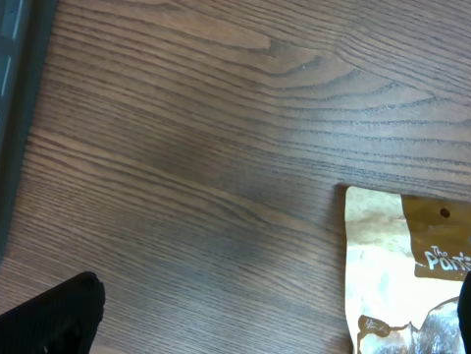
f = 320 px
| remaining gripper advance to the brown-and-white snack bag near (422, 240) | 13 cm |
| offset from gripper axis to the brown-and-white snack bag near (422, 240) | 12 cm right / 8 cm down |
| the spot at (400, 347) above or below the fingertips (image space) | below |
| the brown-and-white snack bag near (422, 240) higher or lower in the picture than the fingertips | higher |
